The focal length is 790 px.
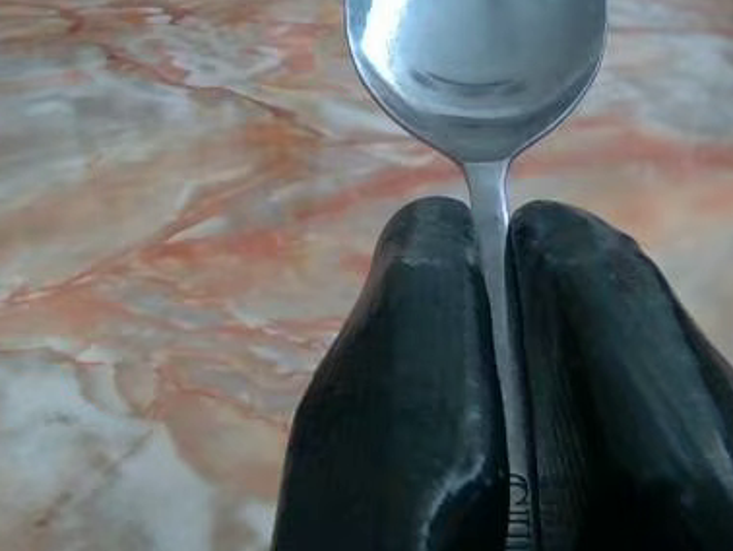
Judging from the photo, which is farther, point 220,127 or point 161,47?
point 161,47

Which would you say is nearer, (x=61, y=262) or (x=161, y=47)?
(x=61, y=262)

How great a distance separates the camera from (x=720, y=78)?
51.8 centimetres

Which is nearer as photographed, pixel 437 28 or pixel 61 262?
pixel 437 28

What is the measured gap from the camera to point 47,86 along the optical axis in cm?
52.4

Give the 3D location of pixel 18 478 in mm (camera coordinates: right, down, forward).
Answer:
(-102, 59, 231)

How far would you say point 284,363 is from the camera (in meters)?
0.272

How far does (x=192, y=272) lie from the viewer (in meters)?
0.323

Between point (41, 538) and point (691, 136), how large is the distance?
14.85 inches

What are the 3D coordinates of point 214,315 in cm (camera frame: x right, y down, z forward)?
(-5.8, 1.5, 29.8)

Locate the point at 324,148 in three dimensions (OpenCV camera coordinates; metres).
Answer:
(-0.023, -0.069, 0.427)

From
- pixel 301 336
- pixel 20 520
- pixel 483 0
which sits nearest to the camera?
pixel 483 0

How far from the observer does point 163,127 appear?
45.7cm

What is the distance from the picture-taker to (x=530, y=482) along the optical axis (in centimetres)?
7.2

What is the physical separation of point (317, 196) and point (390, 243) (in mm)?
286

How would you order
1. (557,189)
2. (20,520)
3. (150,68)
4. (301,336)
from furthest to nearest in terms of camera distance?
(150,68), (557,189), (301,336), (20,520)

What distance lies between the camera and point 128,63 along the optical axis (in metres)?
0.561

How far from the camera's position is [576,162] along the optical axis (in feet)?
1.331

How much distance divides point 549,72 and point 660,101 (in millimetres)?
401

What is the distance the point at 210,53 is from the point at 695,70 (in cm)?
34.4

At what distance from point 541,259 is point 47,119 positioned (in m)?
0.453

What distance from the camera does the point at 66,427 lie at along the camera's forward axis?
24.8 centimetres

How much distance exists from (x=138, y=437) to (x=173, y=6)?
552 millimetres
